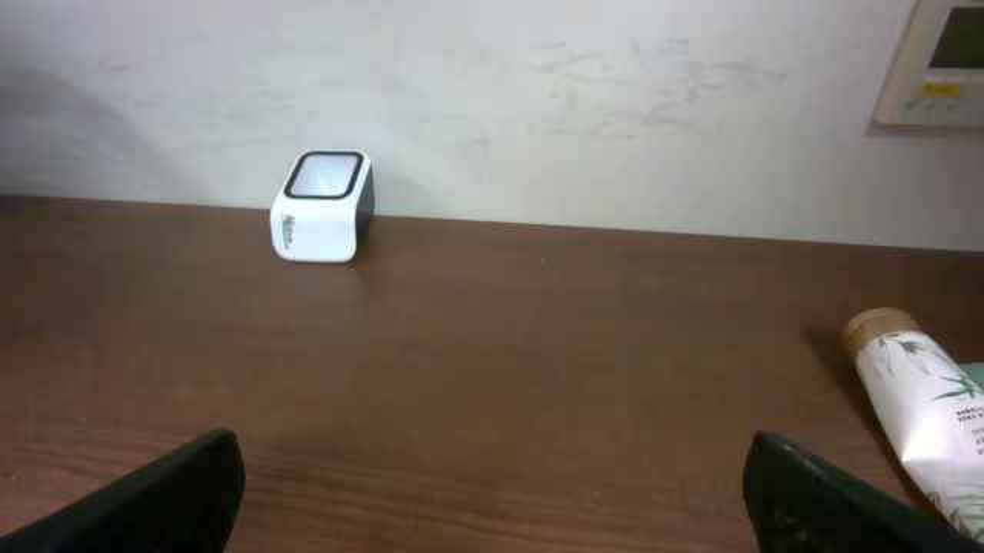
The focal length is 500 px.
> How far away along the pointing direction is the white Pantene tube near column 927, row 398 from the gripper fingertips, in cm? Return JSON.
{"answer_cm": 17.9}
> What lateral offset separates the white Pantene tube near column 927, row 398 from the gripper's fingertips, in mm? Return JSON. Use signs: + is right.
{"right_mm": 274}
